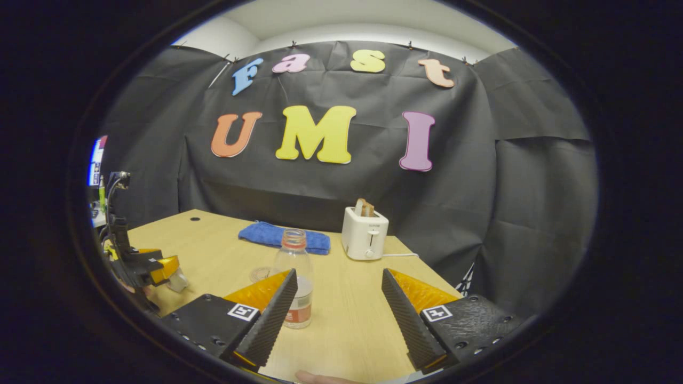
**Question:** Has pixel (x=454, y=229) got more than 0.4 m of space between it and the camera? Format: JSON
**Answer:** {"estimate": true}

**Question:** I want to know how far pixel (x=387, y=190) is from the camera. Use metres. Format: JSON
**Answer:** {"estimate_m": 0.734}

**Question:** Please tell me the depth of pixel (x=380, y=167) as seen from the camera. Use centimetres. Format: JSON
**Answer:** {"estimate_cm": 71.5}

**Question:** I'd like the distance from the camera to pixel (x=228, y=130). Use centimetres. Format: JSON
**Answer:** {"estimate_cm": 78.5}

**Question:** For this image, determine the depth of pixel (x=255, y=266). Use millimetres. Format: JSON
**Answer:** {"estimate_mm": 403}

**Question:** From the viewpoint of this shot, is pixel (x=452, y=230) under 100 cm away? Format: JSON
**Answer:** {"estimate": true}

